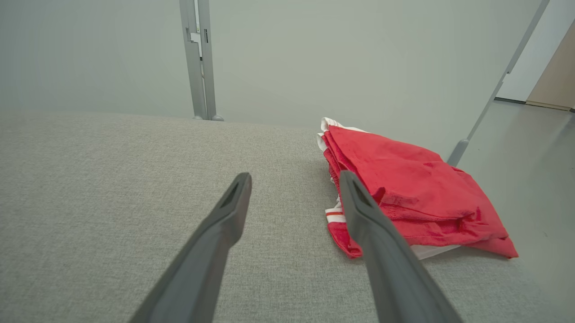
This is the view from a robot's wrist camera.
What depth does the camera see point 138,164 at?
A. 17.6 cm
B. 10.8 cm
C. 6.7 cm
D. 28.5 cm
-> D. 28.5 cm
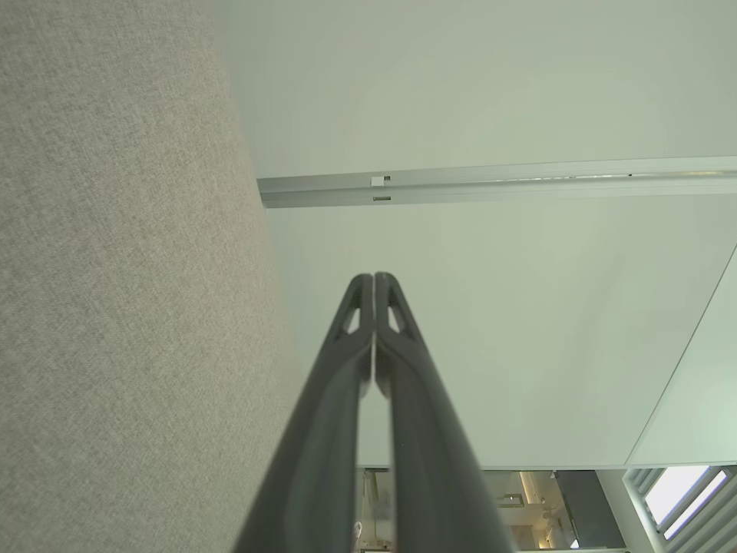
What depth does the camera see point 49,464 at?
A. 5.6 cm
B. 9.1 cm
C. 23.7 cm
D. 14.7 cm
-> D. 14.7 cm
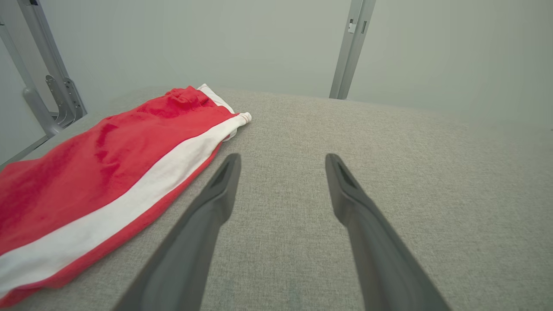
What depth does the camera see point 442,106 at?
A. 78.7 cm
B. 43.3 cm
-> A. 78.7 cm
